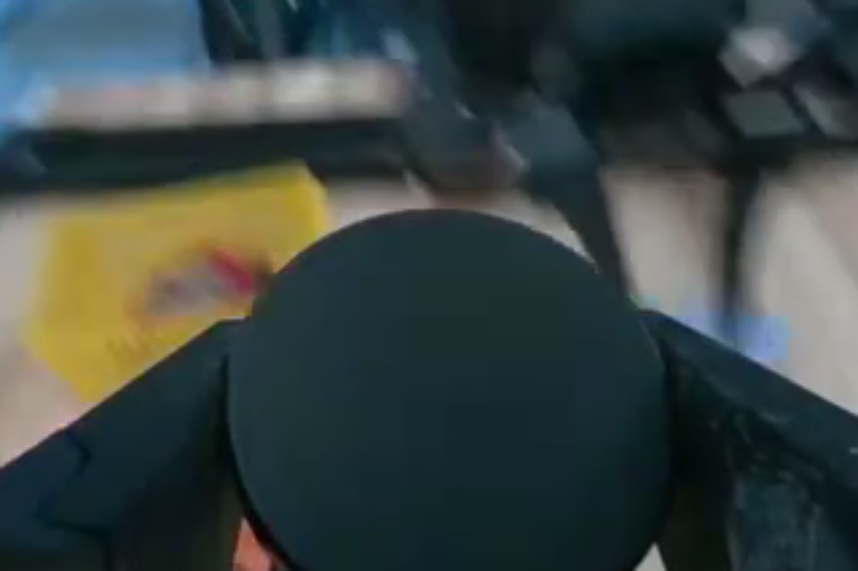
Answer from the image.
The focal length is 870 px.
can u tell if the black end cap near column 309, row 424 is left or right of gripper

Left.

